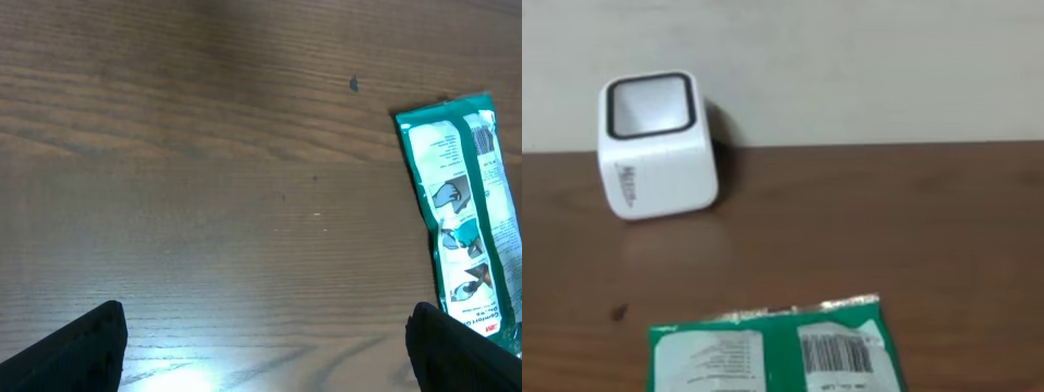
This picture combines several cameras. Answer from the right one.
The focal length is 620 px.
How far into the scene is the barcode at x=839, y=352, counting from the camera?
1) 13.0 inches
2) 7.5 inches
1)
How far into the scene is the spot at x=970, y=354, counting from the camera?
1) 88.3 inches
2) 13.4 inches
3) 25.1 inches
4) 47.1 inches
2)
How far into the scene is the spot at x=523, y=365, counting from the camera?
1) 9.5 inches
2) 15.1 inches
2)
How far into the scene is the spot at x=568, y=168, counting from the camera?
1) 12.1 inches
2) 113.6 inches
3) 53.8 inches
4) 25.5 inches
4)
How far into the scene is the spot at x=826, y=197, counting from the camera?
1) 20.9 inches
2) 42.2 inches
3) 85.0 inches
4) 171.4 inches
1)
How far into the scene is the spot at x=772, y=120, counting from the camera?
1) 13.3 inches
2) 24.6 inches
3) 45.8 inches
2)
